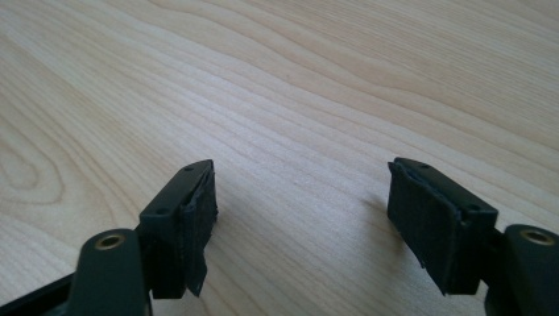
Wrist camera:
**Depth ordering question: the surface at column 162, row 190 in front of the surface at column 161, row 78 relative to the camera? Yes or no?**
yes

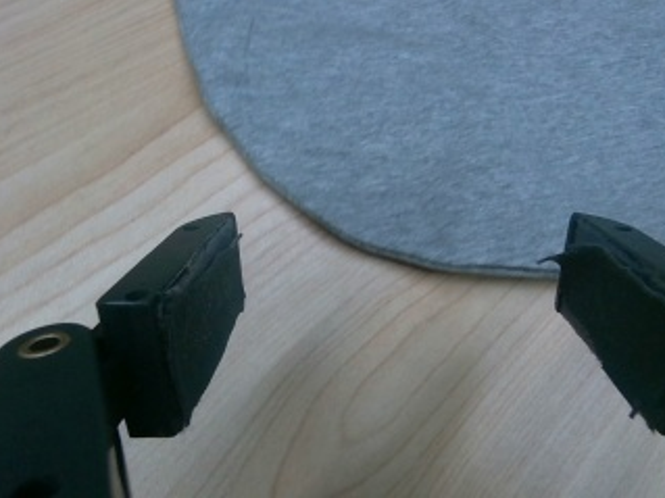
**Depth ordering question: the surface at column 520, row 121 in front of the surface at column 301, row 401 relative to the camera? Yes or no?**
no

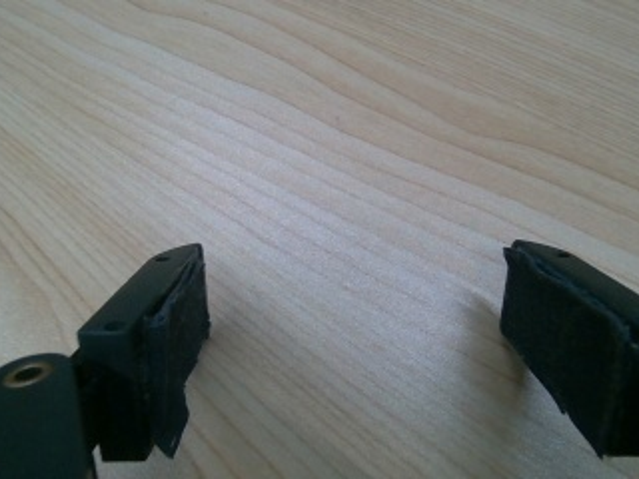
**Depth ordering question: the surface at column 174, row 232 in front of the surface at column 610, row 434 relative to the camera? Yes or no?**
no

